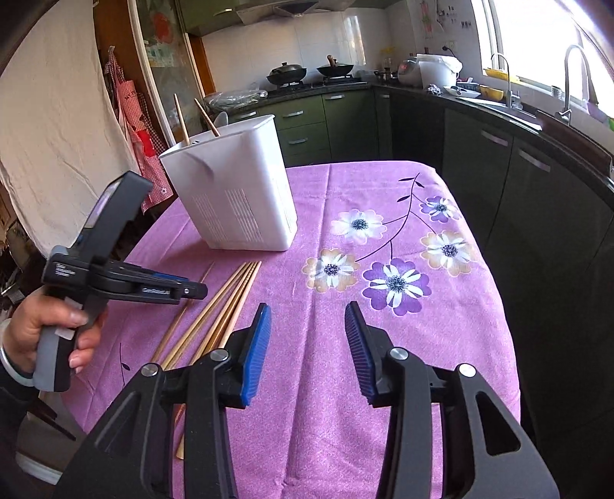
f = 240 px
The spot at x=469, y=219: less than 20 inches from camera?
no

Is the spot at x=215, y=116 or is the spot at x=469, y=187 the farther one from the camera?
the spot at x=215, y=116

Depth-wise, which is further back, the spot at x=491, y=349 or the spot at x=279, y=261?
the spot at x=279, y=261

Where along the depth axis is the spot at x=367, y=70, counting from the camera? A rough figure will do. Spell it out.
sixty-three inches

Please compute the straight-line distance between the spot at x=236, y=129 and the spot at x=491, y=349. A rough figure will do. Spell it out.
fourteen inches

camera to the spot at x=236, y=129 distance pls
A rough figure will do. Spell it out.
ten inches

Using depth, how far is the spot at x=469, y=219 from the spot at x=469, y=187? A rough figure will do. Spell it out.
six inches

